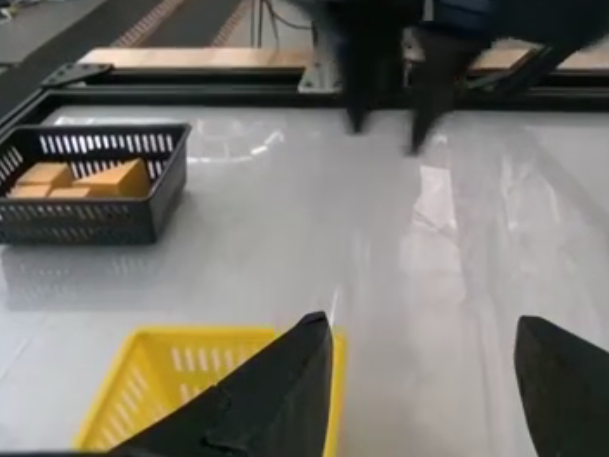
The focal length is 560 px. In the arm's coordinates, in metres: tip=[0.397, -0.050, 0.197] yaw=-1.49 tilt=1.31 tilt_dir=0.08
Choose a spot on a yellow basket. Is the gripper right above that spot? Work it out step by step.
Yellow basket: at (172, 362)
Going straight down, the gripper lands: below the image
Error right in the image ≈ -0.124 m
Error up in the image ≈ 0.139 m
Image right, in the arm's axes = (cos(yaw), sin(yaw)) = (cos(-1.49), sin(-1.49)) = (0.081, -0.997)
Image up, in the arm's axes = (-sin(yaw), cos(yaw)) = (0.997, 0.081)
Move = error right * image right + error up * image up = -0.124 * (0.081, -0.997) + 0.139 * (0.997, 0.081) = (0.129, 0.135) m
New position = tip + move = (0.397, -0.050) + (0.129, 0.135) = (0.526, 0.085) m
Distance to move = sqrt(0.129^2 + 0.135^2) = 0.187 m
Lined up (within 0.02 m)? 0.187 >= 0.02, so no
